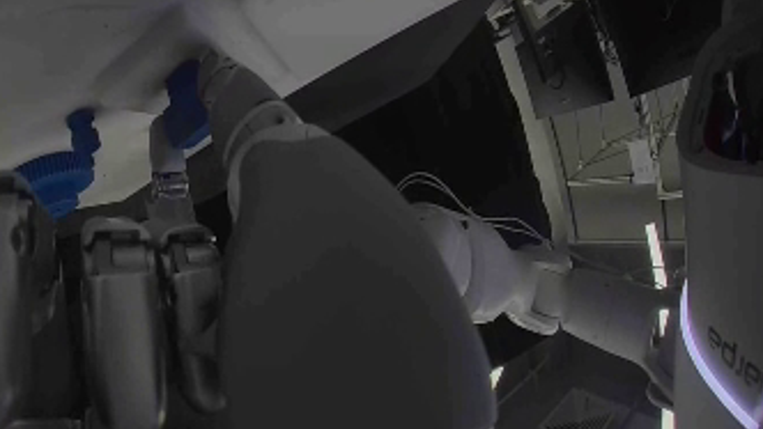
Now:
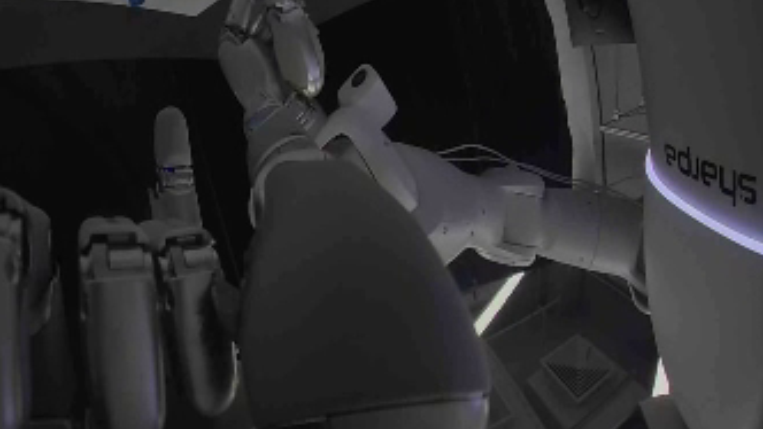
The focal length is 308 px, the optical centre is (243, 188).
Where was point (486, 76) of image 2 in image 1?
[450, 175]
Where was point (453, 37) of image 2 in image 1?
[414, 141]
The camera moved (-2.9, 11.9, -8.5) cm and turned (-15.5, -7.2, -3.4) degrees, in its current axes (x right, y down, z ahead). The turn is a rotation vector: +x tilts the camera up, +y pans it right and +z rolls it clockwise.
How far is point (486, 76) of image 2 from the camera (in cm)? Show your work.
Same point in image 1: (450, 175)
Lens distortion: too large to triangulate
Depth by eye ≈ 109.9 cm
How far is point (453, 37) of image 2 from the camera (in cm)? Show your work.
Same point in image 1: (414, 141)
Lens distortion: too large to triangulate
Depth by eye ≈ 114.4 cm
